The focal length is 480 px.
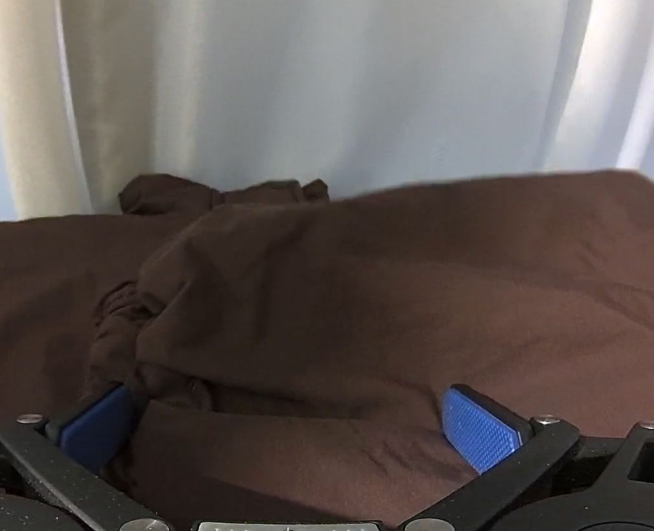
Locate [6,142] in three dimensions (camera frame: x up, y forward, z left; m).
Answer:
(0.100, 0.314, 0.256)

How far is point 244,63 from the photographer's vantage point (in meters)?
0.366

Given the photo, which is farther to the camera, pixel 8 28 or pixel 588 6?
pixel 588 6

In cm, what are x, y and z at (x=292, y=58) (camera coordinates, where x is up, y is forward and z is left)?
(17.3, 37.3, 2.6)

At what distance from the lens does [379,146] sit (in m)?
0.436

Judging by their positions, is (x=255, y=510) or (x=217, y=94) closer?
(x=255, y=510)

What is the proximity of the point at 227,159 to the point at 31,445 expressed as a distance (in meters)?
0.360

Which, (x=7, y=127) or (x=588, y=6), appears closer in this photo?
(x=7, y=127)

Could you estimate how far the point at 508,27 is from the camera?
15.29 inches

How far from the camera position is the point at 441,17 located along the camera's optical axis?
375 mm

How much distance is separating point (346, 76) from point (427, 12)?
94 mm

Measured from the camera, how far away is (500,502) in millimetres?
66

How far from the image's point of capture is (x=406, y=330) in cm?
16.8

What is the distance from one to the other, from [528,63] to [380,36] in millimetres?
156

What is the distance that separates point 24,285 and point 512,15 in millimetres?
443

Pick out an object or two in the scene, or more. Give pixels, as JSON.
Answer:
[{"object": "brown garment", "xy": [414, 300]}]

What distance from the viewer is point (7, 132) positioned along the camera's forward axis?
1.015ft

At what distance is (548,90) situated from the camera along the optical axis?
0.430 meters
